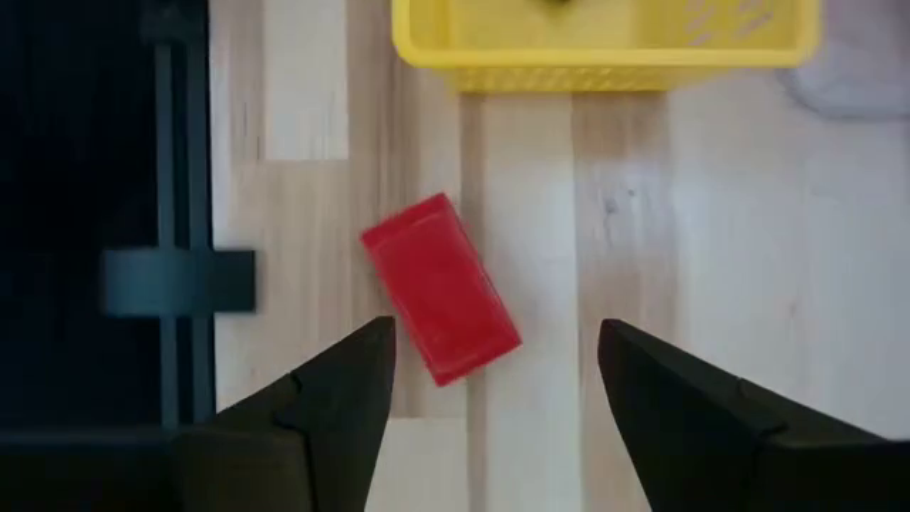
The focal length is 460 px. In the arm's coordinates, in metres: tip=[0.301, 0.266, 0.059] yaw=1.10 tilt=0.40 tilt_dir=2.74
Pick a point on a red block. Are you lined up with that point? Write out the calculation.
Red block: at (441, 289)
Spot straight below the gripper: (489, 317)
Gap right in the image ≈ -0.018 m
Gap up in the image ≈ 0.010 m
Image right, in the arm's axes = (cos(yaw), sin(yaw)) = (cos(1.10), sin(1.10)) = (0.454, 0.891)
Image up, in the arm's axes = (-sin(yaw), cos(yaw)) = (-0.891, 0.454)
Move = gap right × image right + gap up × image up = -0.018 × (0.454, 0.891) + 0.010 × (-0.891, 0.454) = (-0.017, -0.011) m
Goal = tip + move = (0.301, 0.266) + (-0.017, -0.011) = (0.284, 0.255) m
Length of the move = √((-0.017)² + (-0.011)²) = 0.02025 m
Lined up (within 0.02 m)? 0.02025 ≥ 0.02, so no
